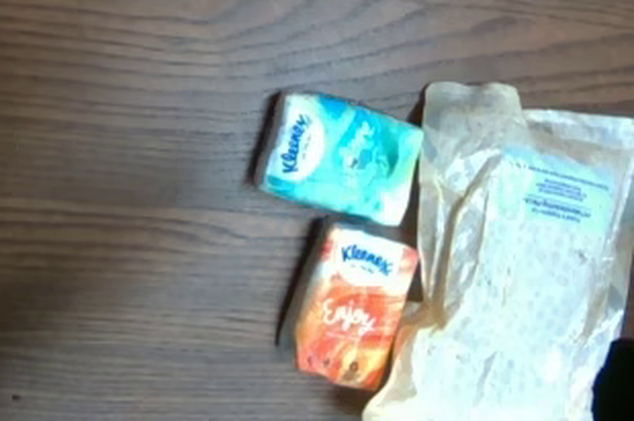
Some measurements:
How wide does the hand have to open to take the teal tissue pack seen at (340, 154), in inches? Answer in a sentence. My estimate is 2.1 inches.
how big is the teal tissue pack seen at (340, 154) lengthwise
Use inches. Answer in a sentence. I make the teal tissue pack seen at (340, 154) about 3.0 inches.
